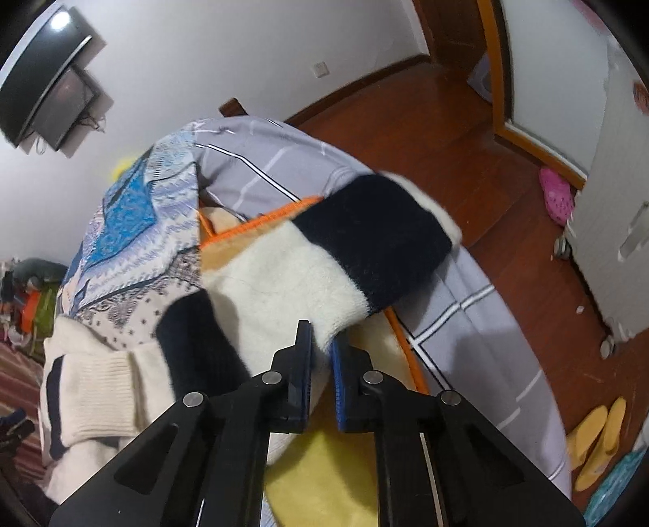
For the surface at <425, 131> and the surface at <456, 187>, whose distance to the camera is larger?
the surface at <425, 131>

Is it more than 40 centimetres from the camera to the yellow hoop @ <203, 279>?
I can't answer that: there isn't a yellow hoop in the photo.

Locate a wooden floor and estimate the distance from the camera (centimeters).
<467, 134>, 82.2 centimetres

